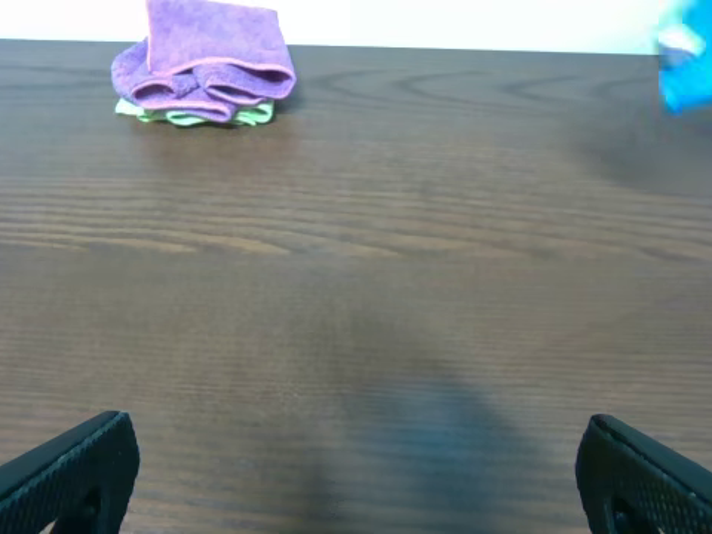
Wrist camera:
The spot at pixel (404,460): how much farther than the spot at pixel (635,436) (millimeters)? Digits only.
144

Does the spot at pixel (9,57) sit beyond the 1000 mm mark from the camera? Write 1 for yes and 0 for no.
0

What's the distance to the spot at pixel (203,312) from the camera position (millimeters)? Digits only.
283

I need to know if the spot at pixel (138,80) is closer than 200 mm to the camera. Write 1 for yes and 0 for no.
0

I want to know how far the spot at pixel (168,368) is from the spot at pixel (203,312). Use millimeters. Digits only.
40

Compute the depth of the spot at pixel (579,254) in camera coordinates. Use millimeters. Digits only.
325

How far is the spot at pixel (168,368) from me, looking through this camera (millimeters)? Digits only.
256

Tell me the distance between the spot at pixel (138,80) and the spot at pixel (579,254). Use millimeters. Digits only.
367

